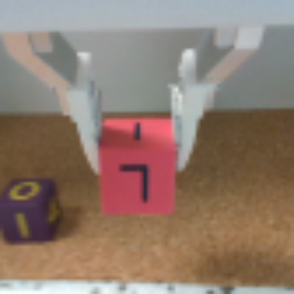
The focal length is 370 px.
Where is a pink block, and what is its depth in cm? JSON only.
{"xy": [138, 159], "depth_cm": 16.5}
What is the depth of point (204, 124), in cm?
43.2
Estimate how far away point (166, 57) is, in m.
0.448
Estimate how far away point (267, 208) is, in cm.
28.4
